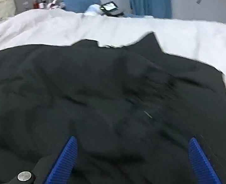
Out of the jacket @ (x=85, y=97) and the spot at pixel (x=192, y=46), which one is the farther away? the spot at pixel (x=192, y=46)
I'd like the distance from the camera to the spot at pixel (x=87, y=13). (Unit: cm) 107.1 cm
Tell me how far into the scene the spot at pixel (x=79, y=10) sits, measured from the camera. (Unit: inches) 41.4 in
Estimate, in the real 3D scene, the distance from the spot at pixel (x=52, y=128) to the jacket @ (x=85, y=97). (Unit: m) 0.046 m
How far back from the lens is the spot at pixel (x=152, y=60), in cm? 34.3 cm
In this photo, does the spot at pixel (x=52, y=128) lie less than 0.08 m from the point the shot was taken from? no
